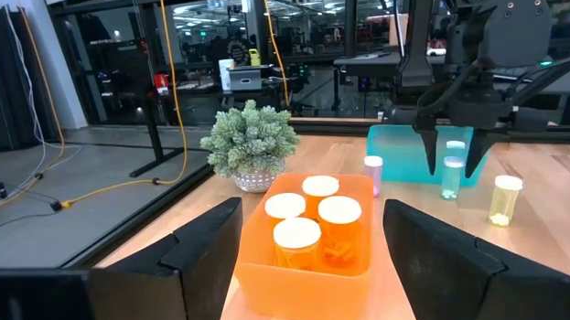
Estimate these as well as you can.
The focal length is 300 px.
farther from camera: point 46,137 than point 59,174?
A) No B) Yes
B)

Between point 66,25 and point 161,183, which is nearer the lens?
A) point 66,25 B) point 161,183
B)

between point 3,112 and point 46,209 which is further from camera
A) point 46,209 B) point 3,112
B)

